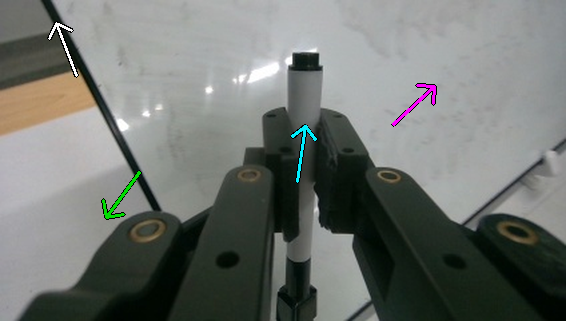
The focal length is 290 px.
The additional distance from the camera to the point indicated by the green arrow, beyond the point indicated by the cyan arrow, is five inches.
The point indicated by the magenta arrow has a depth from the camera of seven inches.
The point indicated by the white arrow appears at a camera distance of four inches.
